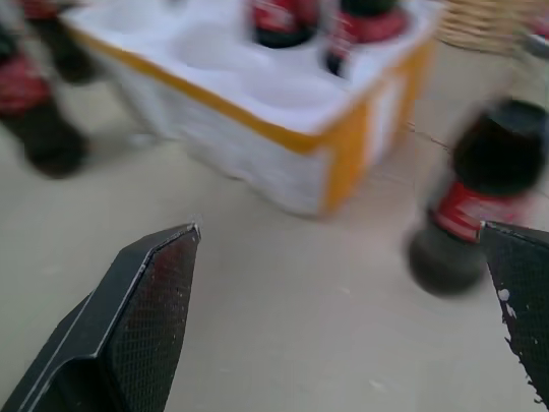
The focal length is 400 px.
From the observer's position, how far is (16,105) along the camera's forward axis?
30.2cm

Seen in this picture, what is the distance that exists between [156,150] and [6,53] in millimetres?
128

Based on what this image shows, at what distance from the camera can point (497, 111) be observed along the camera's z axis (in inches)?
7.35

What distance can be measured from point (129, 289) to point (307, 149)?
6.94 inches

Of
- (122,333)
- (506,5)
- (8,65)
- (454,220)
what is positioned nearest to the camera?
(122,333)

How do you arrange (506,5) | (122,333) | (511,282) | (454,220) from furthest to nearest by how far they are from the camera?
(506,5) > (454,220) > (511,282) > (122,333)

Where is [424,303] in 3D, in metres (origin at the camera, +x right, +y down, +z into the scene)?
(0.103, 0.067, 0.271)

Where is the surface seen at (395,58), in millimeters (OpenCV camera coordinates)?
(78, -95, 258)

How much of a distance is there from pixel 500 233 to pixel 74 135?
0.35 m

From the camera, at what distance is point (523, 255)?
0.08 m

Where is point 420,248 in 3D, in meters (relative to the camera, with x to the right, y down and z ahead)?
(0.099, 0.029, 0.270)

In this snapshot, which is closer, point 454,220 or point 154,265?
point 154,265

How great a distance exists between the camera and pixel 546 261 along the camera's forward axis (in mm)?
74

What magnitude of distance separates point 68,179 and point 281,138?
0.733ft

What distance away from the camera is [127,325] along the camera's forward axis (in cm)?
6.3

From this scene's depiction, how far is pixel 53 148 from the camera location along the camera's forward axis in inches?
13.32

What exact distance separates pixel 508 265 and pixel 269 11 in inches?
9.82

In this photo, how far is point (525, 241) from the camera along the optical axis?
0.08 metres

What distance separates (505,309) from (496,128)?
0.405 feet

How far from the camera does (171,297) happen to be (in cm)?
8.0

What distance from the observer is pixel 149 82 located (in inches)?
11.35

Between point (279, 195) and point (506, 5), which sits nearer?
point (279, 195)
